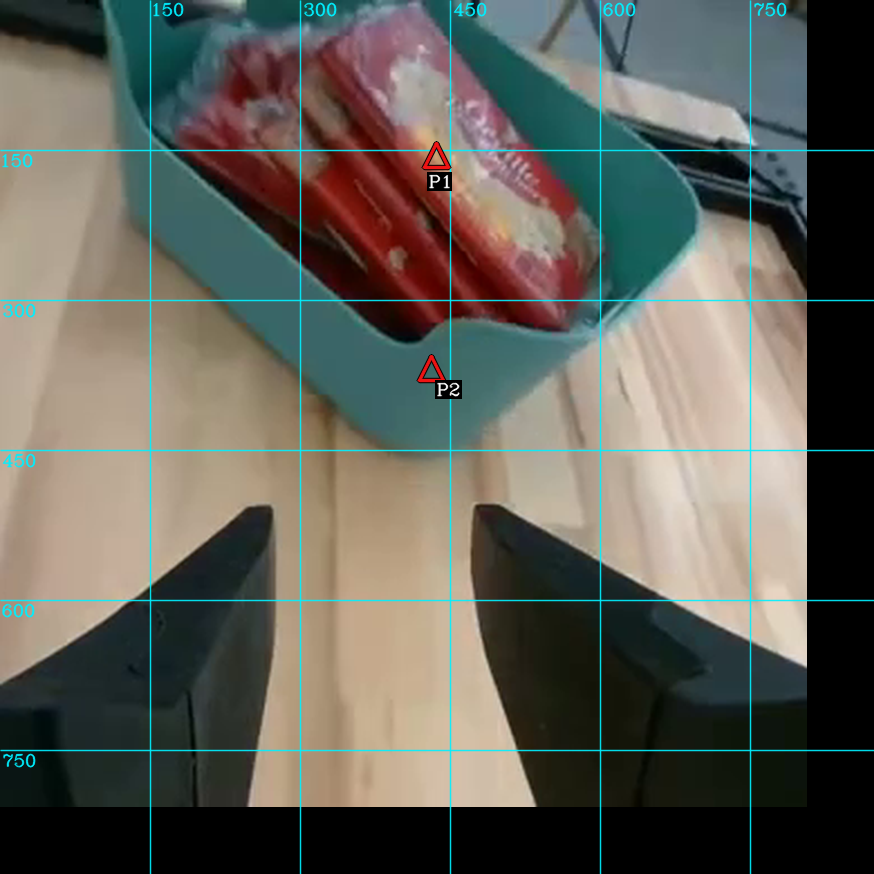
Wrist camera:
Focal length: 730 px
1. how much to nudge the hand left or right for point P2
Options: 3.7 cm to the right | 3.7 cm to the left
3.7 cm to the right
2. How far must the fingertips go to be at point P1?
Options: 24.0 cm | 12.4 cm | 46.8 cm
24.0 cm
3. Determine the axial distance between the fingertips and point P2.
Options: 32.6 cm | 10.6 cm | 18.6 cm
18.6 cm
